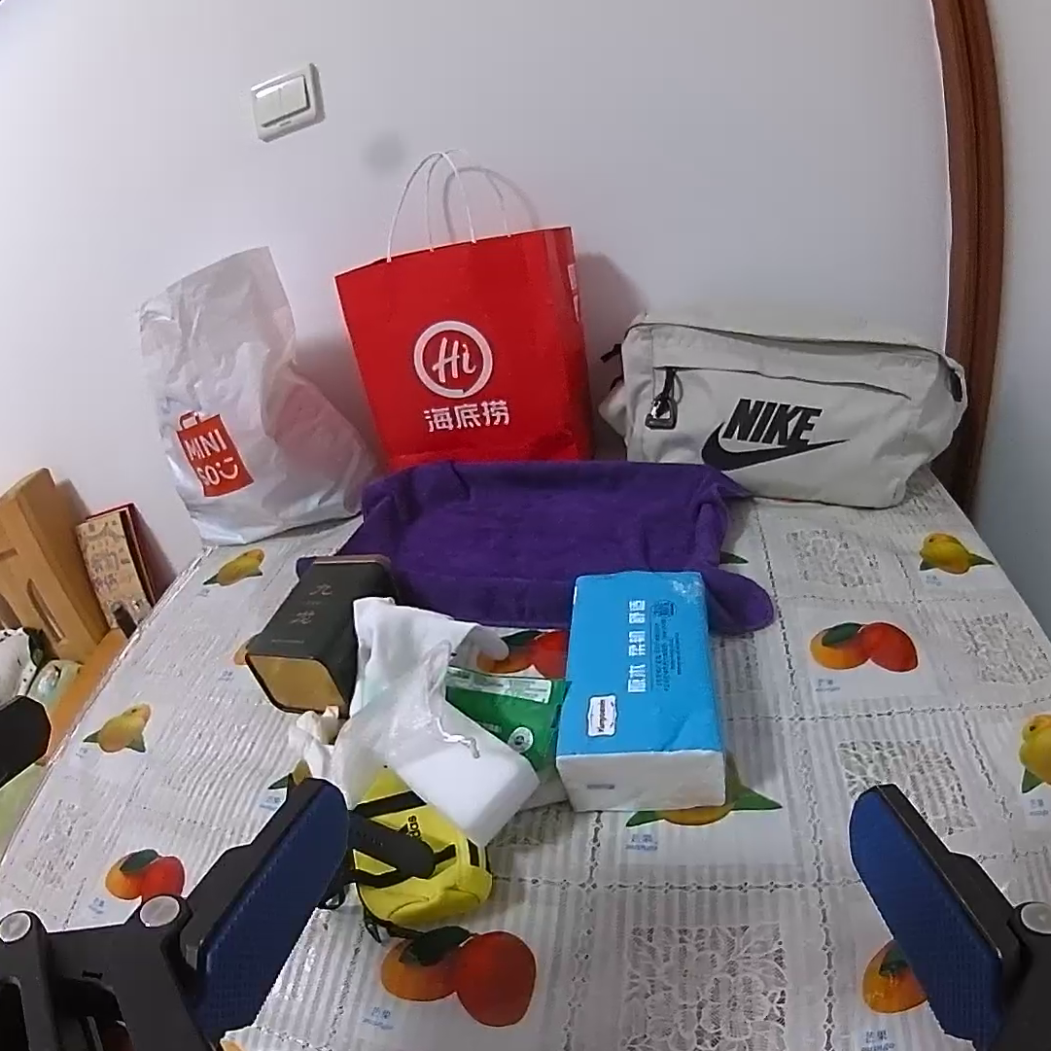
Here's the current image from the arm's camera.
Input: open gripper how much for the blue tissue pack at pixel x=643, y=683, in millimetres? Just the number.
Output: 84
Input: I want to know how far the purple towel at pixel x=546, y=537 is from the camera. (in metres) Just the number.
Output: 0.555
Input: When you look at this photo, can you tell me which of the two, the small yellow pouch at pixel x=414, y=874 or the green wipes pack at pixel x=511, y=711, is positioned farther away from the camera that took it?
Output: green wipes pack
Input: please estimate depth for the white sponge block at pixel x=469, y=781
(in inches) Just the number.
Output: 11.4
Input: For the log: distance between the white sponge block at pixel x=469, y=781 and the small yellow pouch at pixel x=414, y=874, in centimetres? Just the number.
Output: 5.9
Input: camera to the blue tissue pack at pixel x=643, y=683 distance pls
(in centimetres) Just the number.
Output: 32.7
